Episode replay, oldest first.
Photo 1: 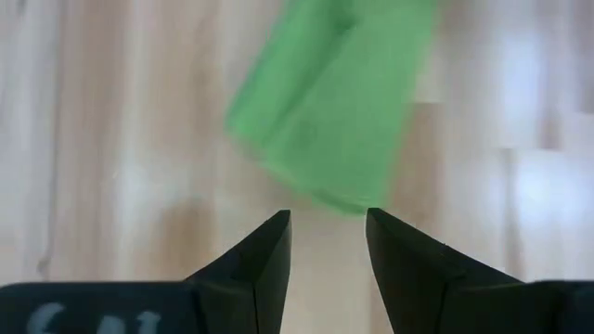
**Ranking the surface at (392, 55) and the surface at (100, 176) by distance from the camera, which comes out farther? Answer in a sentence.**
It's the surface at (392, 55).

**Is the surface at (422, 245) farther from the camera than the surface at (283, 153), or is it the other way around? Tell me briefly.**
The surface at (283, 153).

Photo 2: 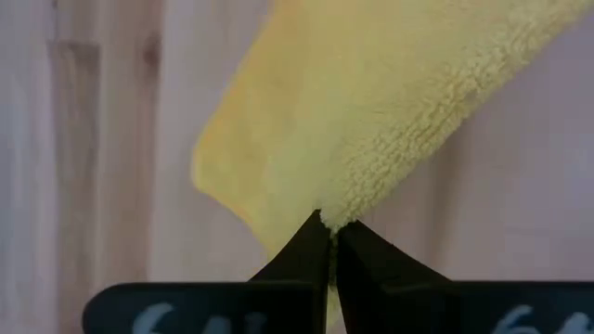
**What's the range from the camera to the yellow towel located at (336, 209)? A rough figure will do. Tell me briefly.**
0.10 m, roughly.

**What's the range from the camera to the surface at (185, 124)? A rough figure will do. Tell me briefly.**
0.19 m.

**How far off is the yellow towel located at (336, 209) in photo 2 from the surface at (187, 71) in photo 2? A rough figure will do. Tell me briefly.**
Looks like 0.14 m.

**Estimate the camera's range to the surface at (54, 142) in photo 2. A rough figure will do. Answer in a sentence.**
Its depth is about 0.21 m.

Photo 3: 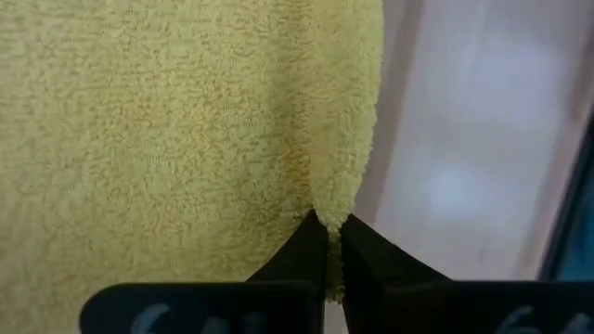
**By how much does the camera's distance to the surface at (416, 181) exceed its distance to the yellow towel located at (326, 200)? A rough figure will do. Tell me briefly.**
0.04 m behind.

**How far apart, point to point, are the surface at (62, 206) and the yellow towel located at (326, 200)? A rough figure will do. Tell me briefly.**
Close to 0.09 m.

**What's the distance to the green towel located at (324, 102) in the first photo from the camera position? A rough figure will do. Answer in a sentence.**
It's 0.17 m away.

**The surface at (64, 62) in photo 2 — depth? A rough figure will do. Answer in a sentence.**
Its depth is about 0.20 m.

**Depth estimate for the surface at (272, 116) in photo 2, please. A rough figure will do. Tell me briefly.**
0.17 m or so.

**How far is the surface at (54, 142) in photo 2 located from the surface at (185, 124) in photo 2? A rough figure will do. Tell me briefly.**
About 0.10 m.

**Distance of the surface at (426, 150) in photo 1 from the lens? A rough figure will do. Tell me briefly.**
Roughly 0.18 m from the viewpoint.

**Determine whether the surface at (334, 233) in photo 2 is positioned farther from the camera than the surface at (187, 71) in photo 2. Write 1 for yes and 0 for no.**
0

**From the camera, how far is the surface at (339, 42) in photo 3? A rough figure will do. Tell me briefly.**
0.10 m.

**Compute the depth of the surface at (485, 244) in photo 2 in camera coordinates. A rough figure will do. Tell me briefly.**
Depth: 0.18 m.

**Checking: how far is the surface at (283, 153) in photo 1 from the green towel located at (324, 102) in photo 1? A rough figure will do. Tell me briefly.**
0.04 m

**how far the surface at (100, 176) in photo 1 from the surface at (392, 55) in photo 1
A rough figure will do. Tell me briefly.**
Best guess: 0.17 m.

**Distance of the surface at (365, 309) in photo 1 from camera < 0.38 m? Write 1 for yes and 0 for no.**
1

